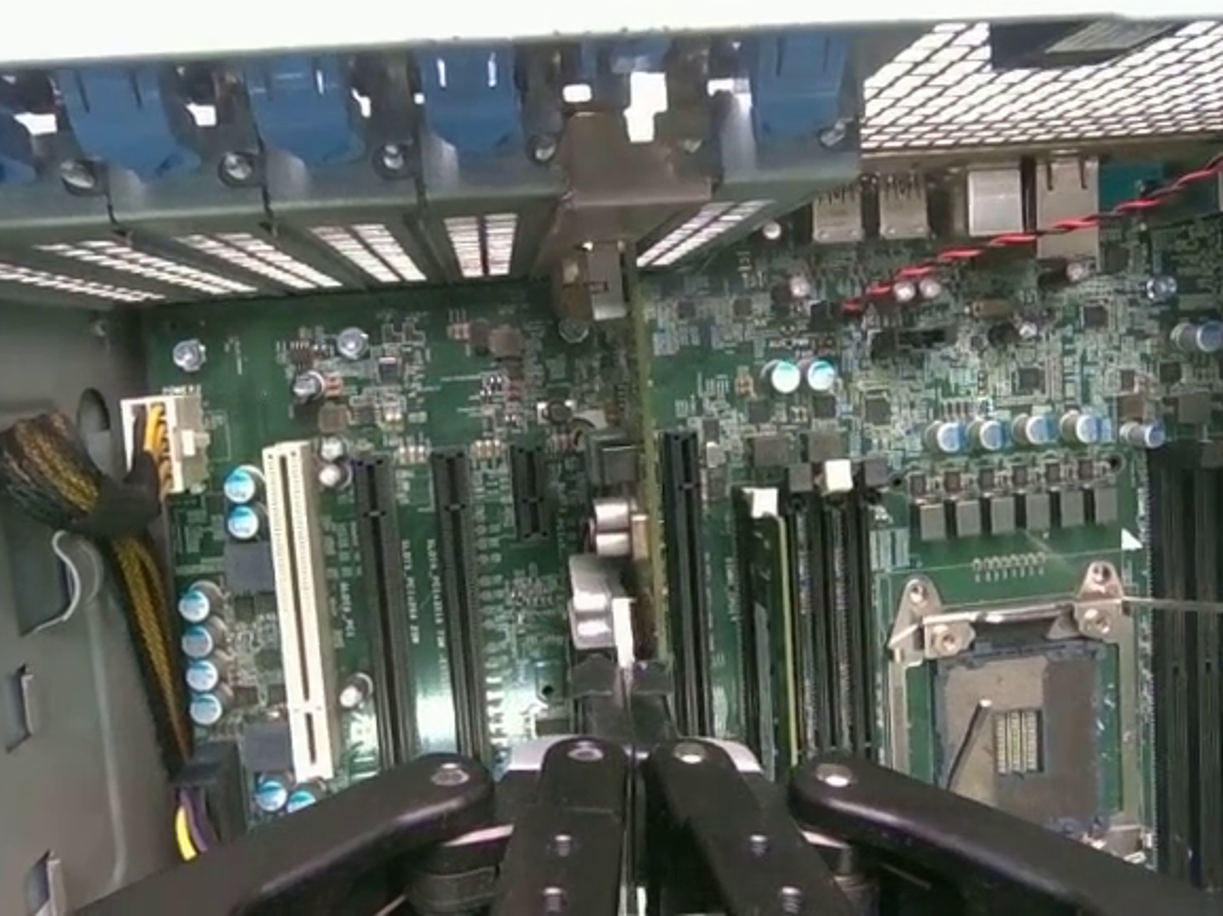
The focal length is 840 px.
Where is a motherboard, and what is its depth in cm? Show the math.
Position in the image: (879, 540)
Edges: (168, 534), (1152, 534)
Size in pixels = 1152 - 168 = 984 px
True size ≈ 27.8 cm
Distance = focal length · true size / size in pixels = 840 · 27.8 / 984 = 23.7 cm
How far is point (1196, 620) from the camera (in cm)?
24.4
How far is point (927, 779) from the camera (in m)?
0.240
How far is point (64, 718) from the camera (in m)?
0.176
